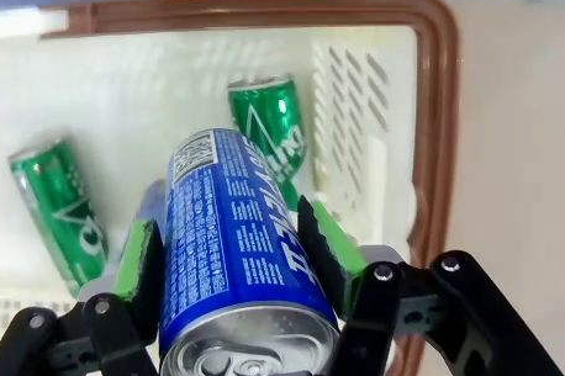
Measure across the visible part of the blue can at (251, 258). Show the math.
Physical size: about 4.4 cm
Edge pixels: (164, 263), (307, 256)
Size in pixels = sqrt((307 - 164)^2 + (263 - 256)^2) = 143 px
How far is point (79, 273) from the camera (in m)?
0.33
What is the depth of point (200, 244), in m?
0.13
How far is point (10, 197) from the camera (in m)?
0.38
